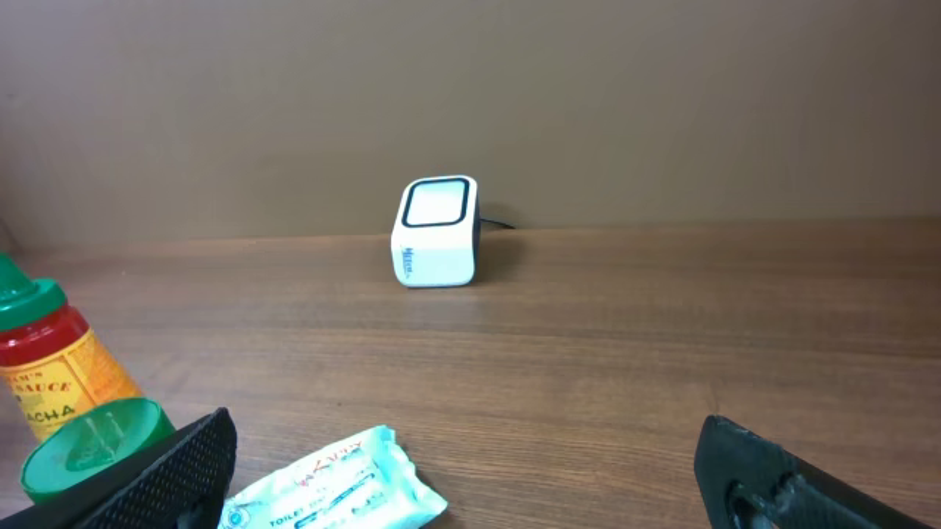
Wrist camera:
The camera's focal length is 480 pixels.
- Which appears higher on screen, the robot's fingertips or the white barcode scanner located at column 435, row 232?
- The white barcode scanner located at column 435, row 232 is higher in the photo.
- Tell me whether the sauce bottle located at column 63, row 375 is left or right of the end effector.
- Left, as far as I can tell.
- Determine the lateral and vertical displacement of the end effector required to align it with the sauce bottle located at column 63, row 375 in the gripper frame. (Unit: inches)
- The in-plane displacement from the gripper axis to the sauce bottle located at column 63, row 375 amounts to 9.4 in left and 4.1 in down.
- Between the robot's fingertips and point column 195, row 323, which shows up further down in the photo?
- The robot's fingertips are further down in the photo.
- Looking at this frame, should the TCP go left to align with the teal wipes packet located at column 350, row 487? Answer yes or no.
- Yes
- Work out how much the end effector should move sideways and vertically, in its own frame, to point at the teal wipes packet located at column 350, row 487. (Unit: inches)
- The alignment correction needed for the teal wipes packet located at column 350, row 487 in the gripper's own frame is 2.6 in left and 6.2 in down.
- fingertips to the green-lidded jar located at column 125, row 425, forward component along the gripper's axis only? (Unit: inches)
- 4.9 in.
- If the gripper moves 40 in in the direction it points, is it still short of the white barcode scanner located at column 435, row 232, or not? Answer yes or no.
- No
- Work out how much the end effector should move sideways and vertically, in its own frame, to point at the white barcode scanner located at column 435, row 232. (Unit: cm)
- The in-plane displacement from the gripper axis to the white barcode scanner located at column 435, row 232 amounts to 3.5 cm left and 10.9 cm down.
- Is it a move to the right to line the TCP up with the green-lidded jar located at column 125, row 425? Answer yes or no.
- No
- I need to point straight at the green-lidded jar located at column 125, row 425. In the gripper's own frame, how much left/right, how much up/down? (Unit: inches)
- In the gripper frame, pointing the fingers straight at the green-lidded jar located at column 125, row 425 calls for a shift of 7.4 in left and 4.6 in down.
